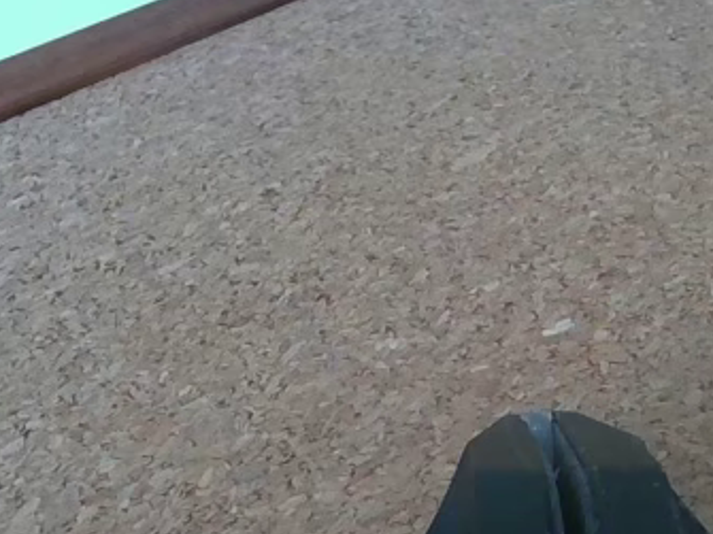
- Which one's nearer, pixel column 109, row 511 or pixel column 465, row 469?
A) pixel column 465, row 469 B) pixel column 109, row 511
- A)
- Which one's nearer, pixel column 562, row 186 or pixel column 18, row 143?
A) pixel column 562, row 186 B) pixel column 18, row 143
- A)
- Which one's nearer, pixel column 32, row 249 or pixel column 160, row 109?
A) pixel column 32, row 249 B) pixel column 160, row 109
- A)
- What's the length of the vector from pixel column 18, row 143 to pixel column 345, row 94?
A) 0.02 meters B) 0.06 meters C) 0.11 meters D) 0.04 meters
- B)
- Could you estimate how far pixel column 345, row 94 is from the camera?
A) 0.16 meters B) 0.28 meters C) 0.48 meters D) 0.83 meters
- A)
